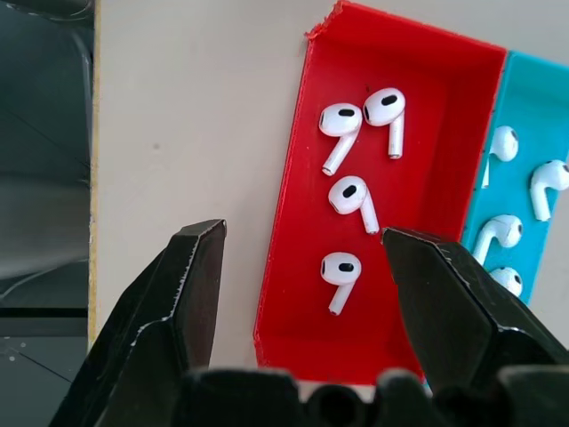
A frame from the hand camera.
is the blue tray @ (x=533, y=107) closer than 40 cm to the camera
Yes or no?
yes
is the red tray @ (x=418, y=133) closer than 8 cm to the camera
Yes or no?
no
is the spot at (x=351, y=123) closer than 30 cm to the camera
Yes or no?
yes
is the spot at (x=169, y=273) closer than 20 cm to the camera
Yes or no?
yes
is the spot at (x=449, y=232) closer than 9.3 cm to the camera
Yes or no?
no
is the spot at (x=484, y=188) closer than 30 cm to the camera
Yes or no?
yes
